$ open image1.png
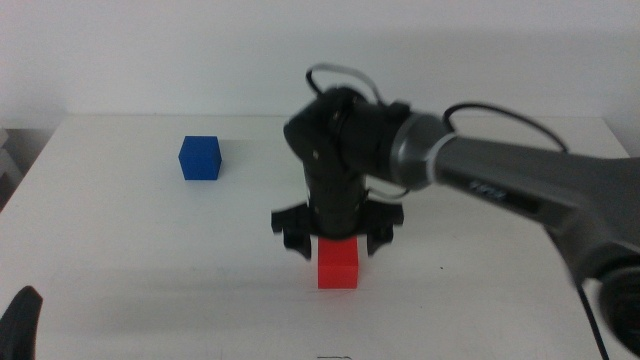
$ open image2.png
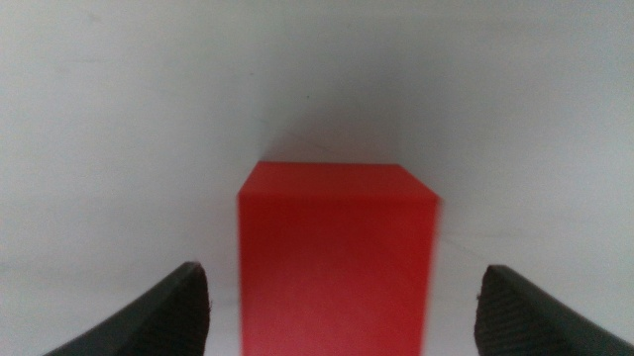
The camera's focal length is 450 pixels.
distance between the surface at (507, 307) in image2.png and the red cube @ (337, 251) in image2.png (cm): 4.0
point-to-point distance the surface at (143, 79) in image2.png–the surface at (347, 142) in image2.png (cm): 7.0
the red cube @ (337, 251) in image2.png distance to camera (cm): 10.9
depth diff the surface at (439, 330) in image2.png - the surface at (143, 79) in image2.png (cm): 2.5
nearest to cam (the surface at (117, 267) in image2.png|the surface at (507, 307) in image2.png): surface at (507, 307) in image2.png
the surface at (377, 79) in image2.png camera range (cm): 14.8
